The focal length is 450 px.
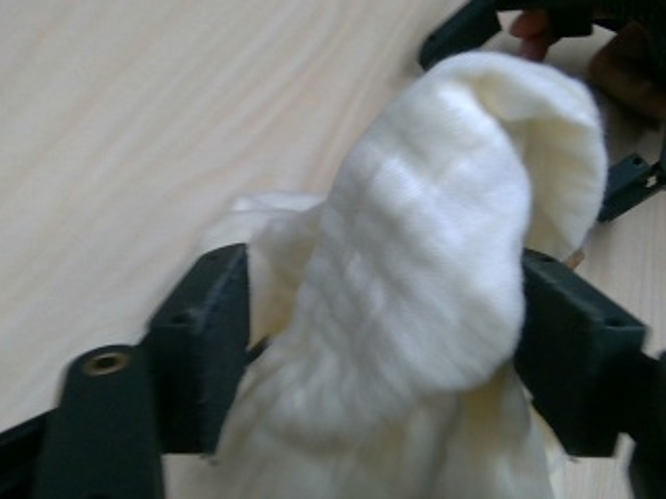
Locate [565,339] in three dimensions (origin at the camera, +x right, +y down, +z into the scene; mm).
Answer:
(39, 15, 75)

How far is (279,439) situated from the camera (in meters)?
0.092

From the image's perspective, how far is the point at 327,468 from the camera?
0.294 feet

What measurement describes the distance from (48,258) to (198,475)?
0.092 m

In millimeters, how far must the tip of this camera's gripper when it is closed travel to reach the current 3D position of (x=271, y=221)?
54

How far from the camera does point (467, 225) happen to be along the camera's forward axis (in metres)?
0.080

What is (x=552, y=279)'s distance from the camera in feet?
0.271

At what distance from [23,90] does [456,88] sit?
0.184m

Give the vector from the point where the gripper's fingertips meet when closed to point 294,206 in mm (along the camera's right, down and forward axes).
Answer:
(-24, -24, 59)

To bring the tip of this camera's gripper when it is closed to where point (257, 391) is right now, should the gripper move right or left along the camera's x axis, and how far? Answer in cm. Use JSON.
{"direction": "left", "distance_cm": 2.6}

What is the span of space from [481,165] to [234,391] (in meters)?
0.063

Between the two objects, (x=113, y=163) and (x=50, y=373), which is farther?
(x=113, y=163)

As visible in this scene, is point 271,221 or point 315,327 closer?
point 315,327

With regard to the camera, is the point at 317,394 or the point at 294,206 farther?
the point at 294,206

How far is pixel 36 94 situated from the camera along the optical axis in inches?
7.28

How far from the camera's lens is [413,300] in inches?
3.10

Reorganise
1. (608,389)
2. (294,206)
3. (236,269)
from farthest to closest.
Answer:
(294,206) > (236,269) > (608,389)

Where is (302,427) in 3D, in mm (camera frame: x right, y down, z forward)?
(-6, 35, 89)

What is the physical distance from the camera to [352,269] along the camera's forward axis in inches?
3.44

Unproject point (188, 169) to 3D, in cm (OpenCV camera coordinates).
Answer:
(-5.7, -3.1, 17.7)

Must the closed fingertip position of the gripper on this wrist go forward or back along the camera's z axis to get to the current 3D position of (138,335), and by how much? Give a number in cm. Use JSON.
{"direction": "forward", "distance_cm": 2.8}

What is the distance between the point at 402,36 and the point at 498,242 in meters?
0.199

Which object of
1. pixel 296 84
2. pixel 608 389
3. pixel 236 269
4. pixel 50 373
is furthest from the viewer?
pixel 296 84

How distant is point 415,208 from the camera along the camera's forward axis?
81 mm

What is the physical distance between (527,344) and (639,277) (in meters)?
0.132

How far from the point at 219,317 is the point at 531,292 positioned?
0.058 metres

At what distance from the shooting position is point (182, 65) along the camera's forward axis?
20.7 cm
